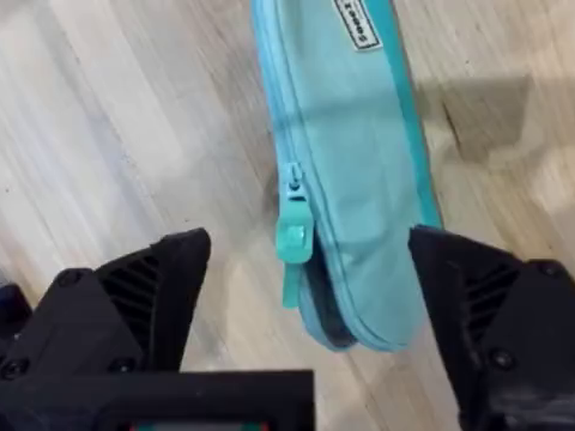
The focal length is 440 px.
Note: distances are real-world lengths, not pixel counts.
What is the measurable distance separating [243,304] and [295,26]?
22.3 cm

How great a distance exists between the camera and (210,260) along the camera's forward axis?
351 millimetres

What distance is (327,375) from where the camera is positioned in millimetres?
346

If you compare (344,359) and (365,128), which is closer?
(365,128)

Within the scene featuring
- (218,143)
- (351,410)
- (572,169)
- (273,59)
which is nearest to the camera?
(273,59)

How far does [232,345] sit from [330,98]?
236mm

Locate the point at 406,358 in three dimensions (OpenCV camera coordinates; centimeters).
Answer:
(8.8, 10.6, 32.1)

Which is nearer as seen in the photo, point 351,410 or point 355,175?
point 355,175

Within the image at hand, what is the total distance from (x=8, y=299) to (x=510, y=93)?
0.450 m

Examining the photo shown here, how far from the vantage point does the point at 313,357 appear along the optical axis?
1.135ft

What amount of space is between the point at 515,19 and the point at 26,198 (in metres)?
0.400

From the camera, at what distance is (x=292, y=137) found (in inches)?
8.00

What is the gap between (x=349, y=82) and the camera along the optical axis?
21.9cm

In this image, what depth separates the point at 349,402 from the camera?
0.347m

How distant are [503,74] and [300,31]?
0.132 meters

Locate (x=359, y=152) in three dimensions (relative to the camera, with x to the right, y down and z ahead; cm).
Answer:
(3.7, -3.2, 21.9)

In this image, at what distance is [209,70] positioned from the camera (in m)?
0.310

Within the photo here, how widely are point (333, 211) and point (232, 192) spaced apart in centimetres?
13.5

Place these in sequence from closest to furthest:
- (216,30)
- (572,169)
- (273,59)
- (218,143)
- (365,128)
(273,59) < (365,128) < (572,169) < (216,30) < (218,143)

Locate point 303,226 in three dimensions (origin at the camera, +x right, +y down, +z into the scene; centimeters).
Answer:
(0.8, 0.5, 20.5)

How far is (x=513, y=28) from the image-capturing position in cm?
24.5

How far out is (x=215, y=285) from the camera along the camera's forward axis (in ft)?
1.169

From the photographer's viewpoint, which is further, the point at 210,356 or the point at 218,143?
the point at 210,356
